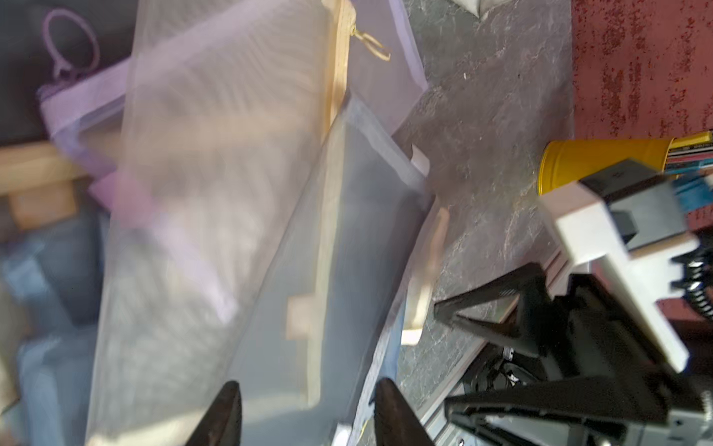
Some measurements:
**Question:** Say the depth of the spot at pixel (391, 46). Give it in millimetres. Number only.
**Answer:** 251

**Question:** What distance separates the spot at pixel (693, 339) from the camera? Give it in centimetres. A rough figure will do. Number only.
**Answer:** 20

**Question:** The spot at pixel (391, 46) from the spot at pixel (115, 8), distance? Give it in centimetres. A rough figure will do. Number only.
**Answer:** 18

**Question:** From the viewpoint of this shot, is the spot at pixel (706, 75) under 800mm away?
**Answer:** yes

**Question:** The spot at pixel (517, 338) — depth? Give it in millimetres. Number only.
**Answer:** 275

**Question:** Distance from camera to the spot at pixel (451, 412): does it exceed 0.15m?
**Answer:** yes

